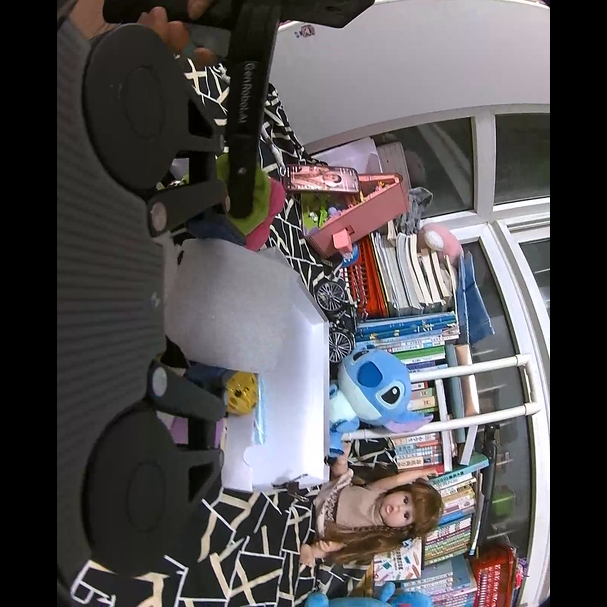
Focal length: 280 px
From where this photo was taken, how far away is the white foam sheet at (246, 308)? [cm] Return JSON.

{"estimate_cm": 11.9}

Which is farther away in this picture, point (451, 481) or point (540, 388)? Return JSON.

{"estimate": "point (540, 388)"}

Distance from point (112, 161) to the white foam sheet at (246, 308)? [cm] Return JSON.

{"estimate_cm": 8.6}

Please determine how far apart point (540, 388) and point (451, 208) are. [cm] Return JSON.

{"estimate_cm": 65.7}

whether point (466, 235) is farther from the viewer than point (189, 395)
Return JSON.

{"estimate": true}

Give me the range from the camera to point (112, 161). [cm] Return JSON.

{"estimate_cm": 3.8}

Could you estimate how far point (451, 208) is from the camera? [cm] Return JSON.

{"estimate_cm": 86.0}

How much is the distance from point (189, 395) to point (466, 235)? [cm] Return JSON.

{"estimate_cm": 103.1}

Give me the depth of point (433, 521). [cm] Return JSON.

{"estimate_cm": 32.3}

